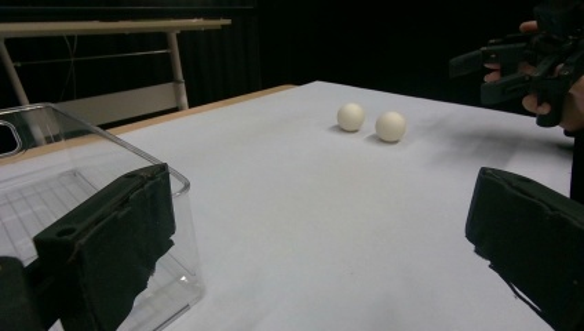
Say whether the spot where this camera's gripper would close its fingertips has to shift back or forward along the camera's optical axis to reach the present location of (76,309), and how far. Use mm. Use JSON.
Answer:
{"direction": "back", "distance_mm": 56}

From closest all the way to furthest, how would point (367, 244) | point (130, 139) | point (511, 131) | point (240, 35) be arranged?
point (367, 244)
point (130, 139)
point (511, 131)
point (240, 35)

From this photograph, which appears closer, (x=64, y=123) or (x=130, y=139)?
(x=64, y=123)

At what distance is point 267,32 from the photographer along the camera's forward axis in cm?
137.3

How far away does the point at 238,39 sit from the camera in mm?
2036

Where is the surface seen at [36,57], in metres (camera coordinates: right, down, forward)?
(-1.088, -0.462, 1.263)

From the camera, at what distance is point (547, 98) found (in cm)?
35.5

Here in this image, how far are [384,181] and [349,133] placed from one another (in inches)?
5.51

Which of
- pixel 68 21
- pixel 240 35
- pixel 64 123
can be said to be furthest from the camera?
pixel 240 35

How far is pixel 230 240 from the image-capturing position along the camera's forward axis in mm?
233

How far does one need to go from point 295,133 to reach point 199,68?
1893 mm

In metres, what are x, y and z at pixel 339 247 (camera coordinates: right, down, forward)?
(0.036, 0.062, 0.227)

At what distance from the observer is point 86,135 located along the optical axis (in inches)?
9.97

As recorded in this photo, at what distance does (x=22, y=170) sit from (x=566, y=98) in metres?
0.613

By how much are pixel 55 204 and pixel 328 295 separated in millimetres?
259

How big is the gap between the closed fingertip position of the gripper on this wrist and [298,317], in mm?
102

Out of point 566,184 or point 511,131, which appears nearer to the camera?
point 566,184

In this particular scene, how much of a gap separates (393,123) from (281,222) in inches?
8.61

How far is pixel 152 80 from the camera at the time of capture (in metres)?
1.725

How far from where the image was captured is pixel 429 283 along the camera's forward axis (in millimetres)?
197

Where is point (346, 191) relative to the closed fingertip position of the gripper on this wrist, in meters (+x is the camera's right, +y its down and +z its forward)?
(0.045, 0.018, 0.185)

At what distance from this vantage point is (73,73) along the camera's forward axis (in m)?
1.388

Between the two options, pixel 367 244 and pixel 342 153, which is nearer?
pixel 367 244

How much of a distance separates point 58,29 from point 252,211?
1.139 metres

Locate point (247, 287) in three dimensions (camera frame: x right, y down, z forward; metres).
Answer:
(-0.029, 0.079, 0.194)

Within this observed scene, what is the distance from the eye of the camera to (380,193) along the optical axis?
29.3 centimetres

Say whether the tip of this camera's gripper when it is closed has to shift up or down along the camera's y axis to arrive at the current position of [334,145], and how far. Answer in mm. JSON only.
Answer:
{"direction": "up", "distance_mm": 34}
